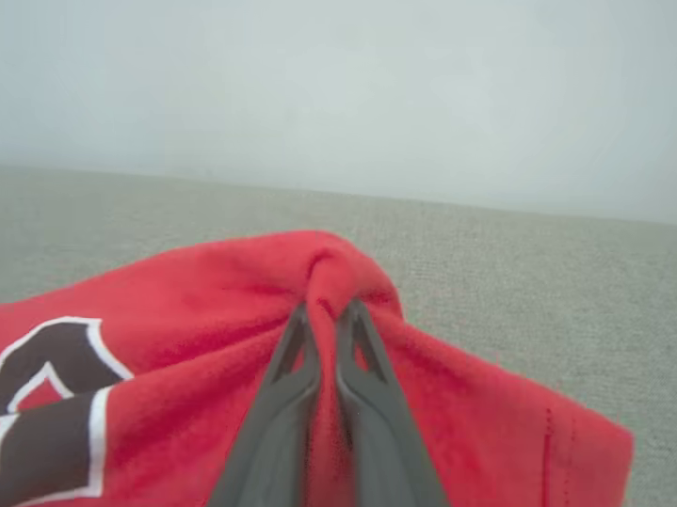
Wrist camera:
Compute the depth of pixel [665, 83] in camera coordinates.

16.1in

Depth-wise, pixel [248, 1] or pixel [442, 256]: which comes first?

pixel [442, 256]

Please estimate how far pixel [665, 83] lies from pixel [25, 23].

23.8in

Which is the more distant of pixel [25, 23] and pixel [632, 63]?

pixel [25, 23]

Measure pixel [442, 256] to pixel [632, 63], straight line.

11.1in

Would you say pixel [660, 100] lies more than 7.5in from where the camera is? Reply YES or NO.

YES

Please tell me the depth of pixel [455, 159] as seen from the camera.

18.8in

